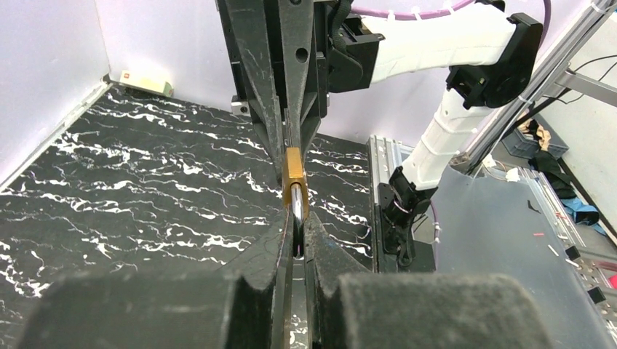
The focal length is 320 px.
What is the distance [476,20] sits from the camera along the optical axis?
1.176 feet

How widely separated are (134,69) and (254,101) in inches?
30.79

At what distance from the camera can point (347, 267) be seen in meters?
0.080

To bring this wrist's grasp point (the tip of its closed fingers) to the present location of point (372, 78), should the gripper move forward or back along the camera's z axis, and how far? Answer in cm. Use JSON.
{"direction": "forward", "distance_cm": 19.5}

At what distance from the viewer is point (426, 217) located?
746 millimetres

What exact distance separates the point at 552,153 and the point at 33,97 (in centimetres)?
310.6

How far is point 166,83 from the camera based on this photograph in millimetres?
823

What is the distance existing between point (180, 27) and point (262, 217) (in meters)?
0.498

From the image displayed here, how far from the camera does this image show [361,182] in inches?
30.80

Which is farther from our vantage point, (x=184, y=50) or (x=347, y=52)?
(x=184, y=50)

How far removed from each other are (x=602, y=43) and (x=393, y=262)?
2.938 meters

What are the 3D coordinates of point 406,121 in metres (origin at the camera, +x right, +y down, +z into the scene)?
(0.289, -0.155, 0.876)

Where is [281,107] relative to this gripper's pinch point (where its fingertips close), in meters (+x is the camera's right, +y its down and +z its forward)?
(-0.011, -0.063, 0.055)

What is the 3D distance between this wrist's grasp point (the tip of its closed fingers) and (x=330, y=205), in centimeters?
56.5

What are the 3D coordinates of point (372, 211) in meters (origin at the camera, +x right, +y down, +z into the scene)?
(0.161, 0.077, 0.724)

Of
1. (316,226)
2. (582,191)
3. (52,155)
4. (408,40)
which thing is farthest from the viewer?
(582,191)

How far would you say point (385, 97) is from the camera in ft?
2.716

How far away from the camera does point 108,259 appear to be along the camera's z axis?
0.518m

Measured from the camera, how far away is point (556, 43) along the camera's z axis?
0.666 meters

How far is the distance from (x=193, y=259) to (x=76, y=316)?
0.564 m

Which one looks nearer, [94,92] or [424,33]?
[424,33]

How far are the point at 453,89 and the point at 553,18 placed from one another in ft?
1.370

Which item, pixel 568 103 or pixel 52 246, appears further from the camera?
pixel 568 103

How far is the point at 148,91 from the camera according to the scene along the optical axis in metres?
0.834

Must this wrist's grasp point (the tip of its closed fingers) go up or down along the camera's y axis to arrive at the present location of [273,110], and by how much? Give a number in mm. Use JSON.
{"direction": "up", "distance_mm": 60}

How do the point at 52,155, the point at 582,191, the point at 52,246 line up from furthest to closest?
the point at 582,191, the point at 52,155, the point at 52,246

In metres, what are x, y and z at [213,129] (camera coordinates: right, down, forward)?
(-0.225, -0.120, 0.794)
